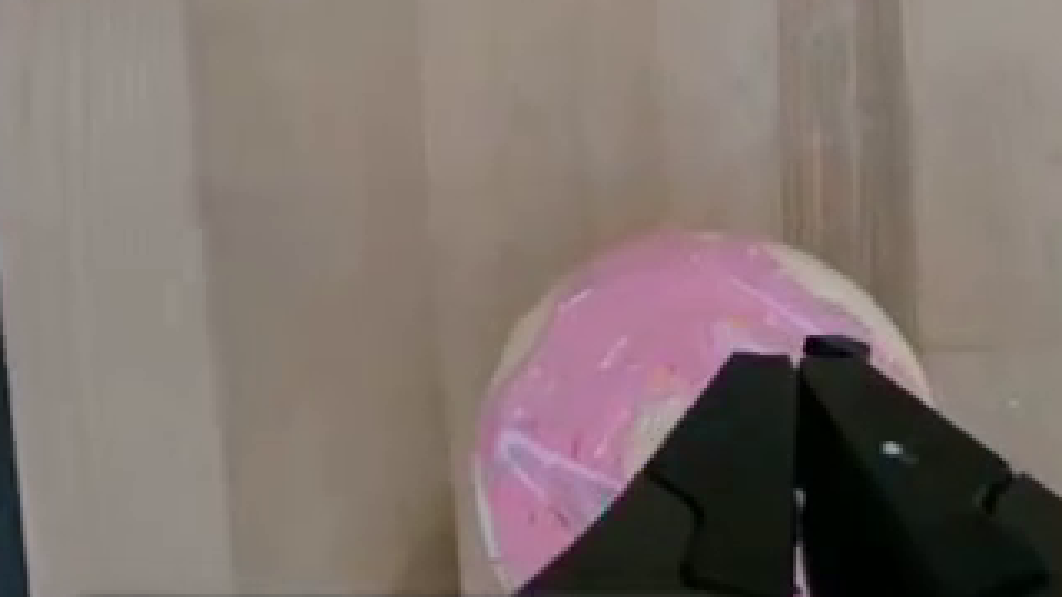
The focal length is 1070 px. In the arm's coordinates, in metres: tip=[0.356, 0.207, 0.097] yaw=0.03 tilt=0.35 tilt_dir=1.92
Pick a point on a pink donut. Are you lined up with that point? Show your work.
Pink donut: pixel (655, 389)
Spot straight below the gripper: (795, 279)
Error right in the picture ≈ -0.026 m
Error up in the picture ≈ -0.019 m
Picture right, in the arm's axes = (cos(yaw), sin(yaw)) = (cos(0.03), sin(0.03)) = (1.000, 0.030)
Picture up, in the arm's axes = (-sin(yaw), cos(yaw)) = (-0.030, 1.000)
Move = error right · picture right + error up · picture up = -0.026 · (1.000, 0.030) + (-0.019) · (-0.030, 1.000) = (-0.025, -0.020) m
Target = tip + move = (0.356, 0.207) + (-0.025, -0.020) = (0.331, 0.187) m
Distance to move = √((-0.025)² + (-0.020)²) = 0.032 m
Lined up (within 0.02 m)? 0.032 ≥ 0.02, so no
